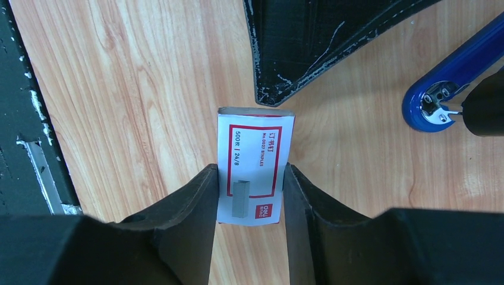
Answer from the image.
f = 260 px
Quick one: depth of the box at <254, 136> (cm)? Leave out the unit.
12.8
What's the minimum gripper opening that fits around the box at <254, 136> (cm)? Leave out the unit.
3.6
